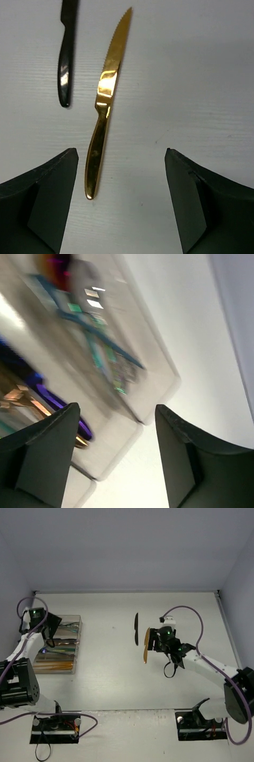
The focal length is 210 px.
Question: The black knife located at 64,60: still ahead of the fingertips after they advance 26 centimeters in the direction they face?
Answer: no

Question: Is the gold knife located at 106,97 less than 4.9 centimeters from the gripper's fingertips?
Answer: no

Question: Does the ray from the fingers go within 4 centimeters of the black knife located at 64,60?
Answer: no

